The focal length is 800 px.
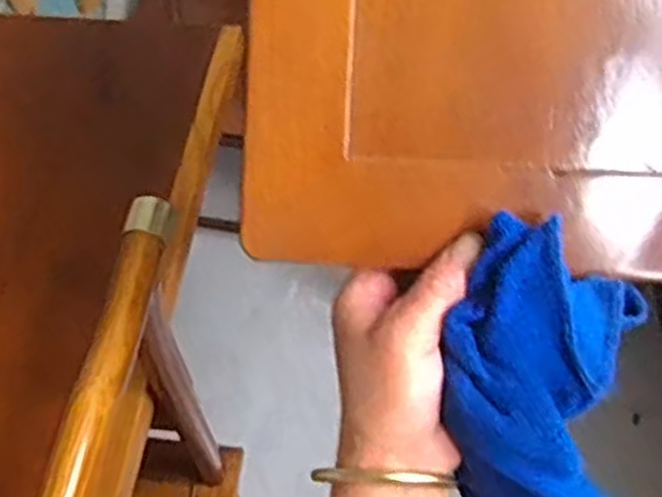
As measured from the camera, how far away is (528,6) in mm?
382

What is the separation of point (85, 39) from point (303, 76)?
0.71 meters

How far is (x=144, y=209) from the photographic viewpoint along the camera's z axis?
60.3cm

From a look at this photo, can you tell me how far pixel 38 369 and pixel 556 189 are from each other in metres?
0.57

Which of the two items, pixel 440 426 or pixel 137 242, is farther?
pixel 137 242

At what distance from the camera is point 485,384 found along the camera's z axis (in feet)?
1.16

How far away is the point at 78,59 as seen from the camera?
0.96 m

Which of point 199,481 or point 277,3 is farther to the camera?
point 199,481

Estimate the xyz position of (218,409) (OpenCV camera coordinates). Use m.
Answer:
(-0.196, 0.277, 1.418)

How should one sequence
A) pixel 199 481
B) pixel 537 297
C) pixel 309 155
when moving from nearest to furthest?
pixel 537 297
pixel 309 155
pixel 199 481

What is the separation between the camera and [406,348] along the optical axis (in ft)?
1.17

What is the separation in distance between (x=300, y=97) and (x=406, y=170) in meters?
0.06

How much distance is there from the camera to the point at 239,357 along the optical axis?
4.662ft

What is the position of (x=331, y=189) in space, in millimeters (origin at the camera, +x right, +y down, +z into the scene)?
(0, -29, 381)

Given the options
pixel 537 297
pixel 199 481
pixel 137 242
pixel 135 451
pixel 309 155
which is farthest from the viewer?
pixel 199 481

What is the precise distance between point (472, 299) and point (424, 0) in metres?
0.14

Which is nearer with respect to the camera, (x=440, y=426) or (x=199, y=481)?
(x=440, y=426)

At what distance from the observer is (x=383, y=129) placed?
0.38 m

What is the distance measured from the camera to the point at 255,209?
379 millimetres

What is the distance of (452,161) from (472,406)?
0.370 ft

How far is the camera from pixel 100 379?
52.7 centimetres

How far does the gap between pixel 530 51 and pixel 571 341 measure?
0.463 feet

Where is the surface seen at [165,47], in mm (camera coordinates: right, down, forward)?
(-228, -276, 1067)
